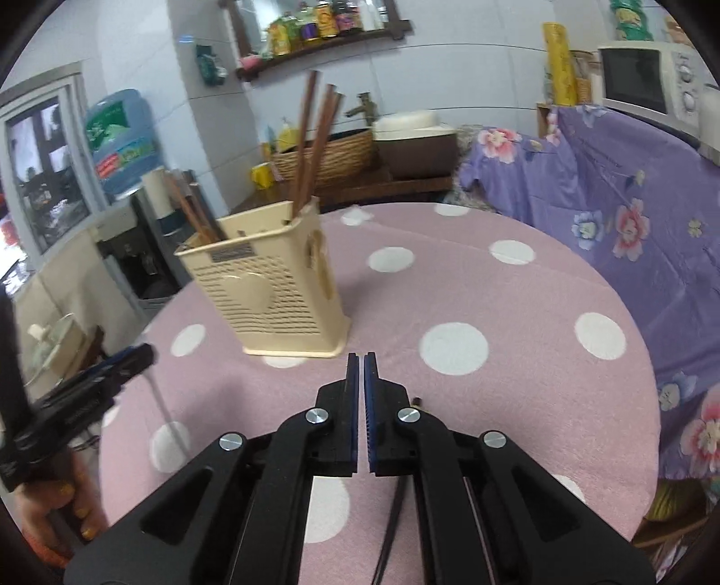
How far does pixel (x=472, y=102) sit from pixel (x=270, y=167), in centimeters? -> 90.9 cm.
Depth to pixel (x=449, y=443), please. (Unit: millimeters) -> 63 mm.
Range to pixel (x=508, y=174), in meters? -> 0.613 m.
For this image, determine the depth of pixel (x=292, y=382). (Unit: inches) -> 10.9 in.
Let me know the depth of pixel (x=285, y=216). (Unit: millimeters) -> 266 mm.
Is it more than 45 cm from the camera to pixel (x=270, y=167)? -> Yep.
